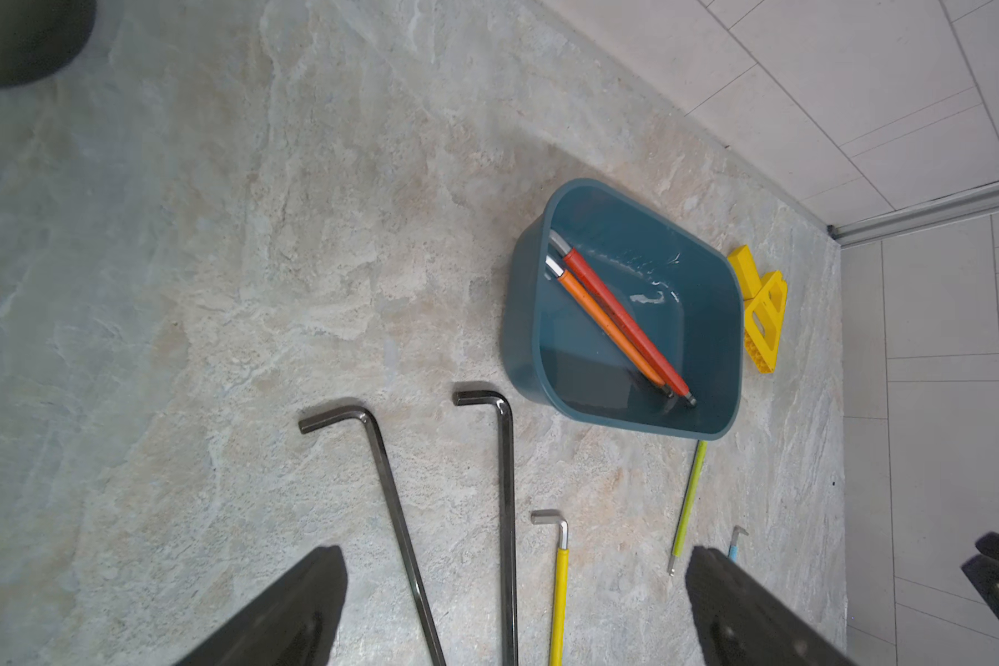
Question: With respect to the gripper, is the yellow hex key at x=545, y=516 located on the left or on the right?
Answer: right

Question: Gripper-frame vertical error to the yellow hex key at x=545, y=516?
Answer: down 6.2 in

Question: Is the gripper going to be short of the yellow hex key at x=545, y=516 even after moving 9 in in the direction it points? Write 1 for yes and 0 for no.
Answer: 0

